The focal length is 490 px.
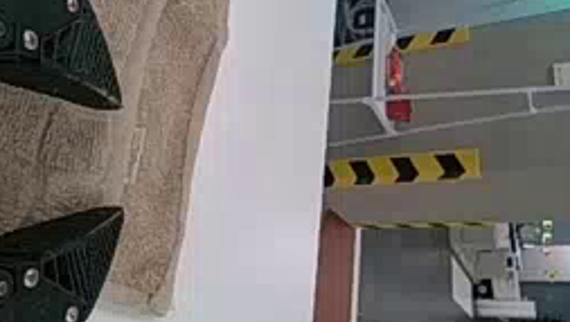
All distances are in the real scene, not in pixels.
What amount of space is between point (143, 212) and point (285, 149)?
164 millimetres

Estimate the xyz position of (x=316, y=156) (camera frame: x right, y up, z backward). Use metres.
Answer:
(0.027, 0.004, -0.424)

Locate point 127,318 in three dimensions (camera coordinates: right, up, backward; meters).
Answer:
(-0.072, -0.072, -0.223)

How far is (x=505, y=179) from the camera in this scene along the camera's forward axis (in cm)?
199.9

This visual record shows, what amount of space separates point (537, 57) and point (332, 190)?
1.04 meters

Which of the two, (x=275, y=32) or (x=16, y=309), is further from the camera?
(x=275, y=32)

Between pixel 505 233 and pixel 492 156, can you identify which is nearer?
pixel 492 156

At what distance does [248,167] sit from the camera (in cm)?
32.6

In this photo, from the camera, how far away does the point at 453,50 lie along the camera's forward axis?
219.1cm

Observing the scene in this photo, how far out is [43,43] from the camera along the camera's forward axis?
0.490 ft

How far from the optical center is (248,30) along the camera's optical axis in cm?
34.2

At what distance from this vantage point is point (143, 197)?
8.94 inches

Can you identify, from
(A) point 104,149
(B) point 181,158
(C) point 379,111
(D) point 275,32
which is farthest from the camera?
(C) point 379,111

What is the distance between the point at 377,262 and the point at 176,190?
3258 millimetres

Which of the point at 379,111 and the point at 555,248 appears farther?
the point at 555,248

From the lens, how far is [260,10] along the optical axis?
360 millimetres

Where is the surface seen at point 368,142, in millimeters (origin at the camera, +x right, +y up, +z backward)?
(370, 80, -2171)

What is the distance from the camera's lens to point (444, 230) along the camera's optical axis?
5997mm

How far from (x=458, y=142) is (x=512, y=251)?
717.1cm

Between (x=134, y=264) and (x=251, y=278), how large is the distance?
10.9 cm

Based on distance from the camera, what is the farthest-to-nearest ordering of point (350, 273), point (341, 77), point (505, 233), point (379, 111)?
1. point (505, 233)
2. point (350, 273)
3. point (341, 77)
4. point (379, 111)

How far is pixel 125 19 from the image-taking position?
22.7cm

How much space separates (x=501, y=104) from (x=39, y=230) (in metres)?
2.08
